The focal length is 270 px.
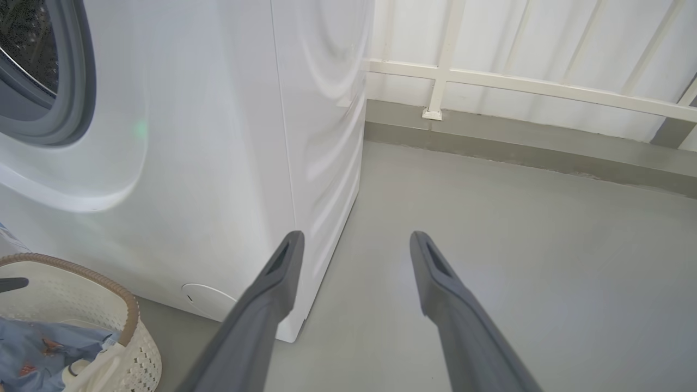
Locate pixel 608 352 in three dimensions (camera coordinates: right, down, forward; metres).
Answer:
(0.425, 0.257, 0.404)

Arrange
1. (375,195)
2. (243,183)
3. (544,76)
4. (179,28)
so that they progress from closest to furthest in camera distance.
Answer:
1. (179,28)
2. (243,183)
3. (375,195)
4. (544,76)

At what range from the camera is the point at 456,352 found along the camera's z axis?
0.066m

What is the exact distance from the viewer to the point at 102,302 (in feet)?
1.176

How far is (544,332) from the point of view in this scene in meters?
0.432

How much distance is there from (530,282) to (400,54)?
76.6 centimetres

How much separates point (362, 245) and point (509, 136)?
698 millimetres

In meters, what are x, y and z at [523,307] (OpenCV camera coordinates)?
(0.316, 0.204, 0.468)

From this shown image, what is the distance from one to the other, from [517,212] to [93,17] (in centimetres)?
82.3

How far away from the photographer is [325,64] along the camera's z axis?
0.279 metres

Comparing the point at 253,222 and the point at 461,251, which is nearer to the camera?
the point at 253,222

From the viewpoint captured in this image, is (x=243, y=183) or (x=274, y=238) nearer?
(x=243, y=183)

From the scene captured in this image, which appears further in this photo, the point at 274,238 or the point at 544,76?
the point at 544,76

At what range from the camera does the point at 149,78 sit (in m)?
0.170

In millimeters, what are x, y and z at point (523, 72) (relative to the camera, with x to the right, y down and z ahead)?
(580, -396, 856)

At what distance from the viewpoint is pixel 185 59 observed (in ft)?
0.505

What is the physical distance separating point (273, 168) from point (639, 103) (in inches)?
45.23

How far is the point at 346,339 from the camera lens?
16.31 inches

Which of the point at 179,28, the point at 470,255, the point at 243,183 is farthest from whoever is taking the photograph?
the point at 470,255

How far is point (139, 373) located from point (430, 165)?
0.807 metres

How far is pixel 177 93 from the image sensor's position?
170 mm

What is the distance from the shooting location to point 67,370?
29.5 centimetres

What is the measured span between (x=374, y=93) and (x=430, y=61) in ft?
0.739
